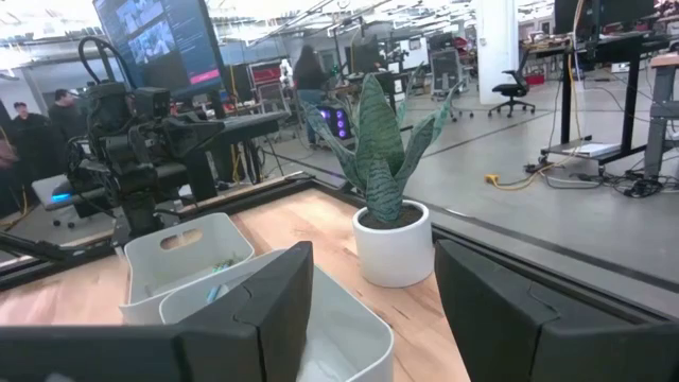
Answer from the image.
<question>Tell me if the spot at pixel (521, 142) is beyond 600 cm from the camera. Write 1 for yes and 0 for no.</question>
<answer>0</answer>
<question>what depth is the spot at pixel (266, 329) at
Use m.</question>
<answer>0.062 m</answer>
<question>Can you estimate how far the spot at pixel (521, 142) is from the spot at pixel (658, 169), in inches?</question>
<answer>61.4 in</answer>
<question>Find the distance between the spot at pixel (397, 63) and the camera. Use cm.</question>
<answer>500.8 cm</answer>
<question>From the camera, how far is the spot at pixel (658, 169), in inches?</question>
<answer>93.3 in</answer>
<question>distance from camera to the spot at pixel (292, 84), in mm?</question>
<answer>5093 mm</answer>
